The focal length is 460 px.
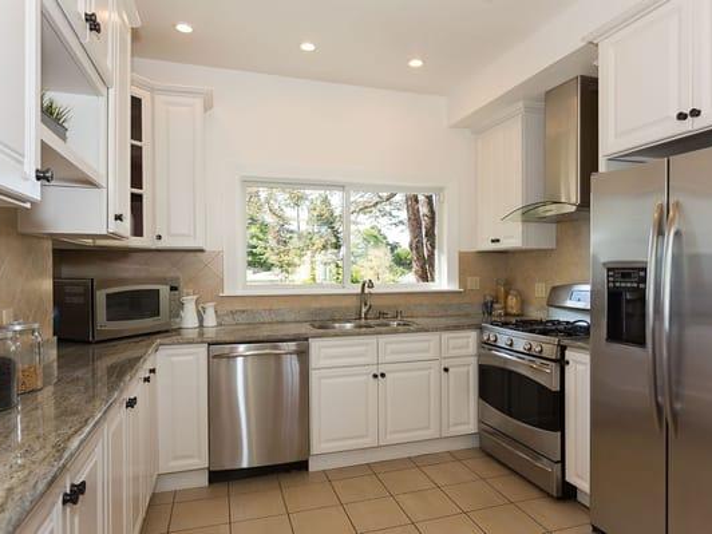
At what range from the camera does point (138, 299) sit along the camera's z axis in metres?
2.78

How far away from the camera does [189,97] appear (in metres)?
3.00

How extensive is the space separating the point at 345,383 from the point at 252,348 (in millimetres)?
655

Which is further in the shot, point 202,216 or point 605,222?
point 202,216

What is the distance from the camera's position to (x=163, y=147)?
296cm

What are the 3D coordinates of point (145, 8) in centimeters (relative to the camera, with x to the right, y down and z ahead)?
(-117, -143, 257)

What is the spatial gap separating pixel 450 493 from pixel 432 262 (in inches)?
74.9

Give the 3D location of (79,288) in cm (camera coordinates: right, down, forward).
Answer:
(-150, 12, 252)

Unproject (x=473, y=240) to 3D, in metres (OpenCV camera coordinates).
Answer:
(1.01, -0.23, 3.97)

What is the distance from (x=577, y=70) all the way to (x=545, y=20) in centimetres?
35

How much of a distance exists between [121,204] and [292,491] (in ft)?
6.06

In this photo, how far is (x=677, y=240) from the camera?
1.74 meters

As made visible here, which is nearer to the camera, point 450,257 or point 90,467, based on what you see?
point 90,467

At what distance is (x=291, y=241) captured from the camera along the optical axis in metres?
3.63

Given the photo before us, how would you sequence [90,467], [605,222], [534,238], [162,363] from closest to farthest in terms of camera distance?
[90,467] → [605,222] → [162,363] → [534,238]

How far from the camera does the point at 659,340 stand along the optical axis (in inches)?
70.5

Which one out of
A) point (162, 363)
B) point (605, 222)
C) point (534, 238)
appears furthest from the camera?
point (534, 238)

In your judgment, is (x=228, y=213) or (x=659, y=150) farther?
(x=228, y=213)

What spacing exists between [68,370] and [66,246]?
1193mm

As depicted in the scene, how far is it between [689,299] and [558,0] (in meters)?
1.73

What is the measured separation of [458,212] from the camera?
3.95 m

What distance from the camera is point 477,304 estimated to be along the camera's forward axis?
3976 mm

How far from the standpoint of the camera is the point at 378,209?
12.7ft
